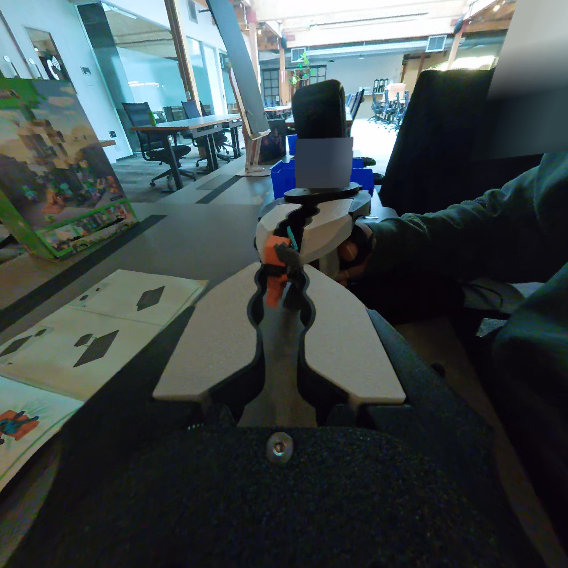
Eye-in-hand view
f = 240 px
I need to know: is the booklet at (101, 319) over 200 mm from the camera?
yes
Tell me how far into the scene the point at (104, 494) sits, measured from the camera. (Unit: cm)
4.2
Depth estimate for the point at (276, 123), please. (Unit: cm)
131.3
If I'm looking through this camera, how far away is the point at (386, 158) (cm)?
382.0
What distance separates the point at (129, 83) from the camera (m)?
4.846
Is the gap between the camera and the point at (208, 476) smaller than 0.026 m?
no
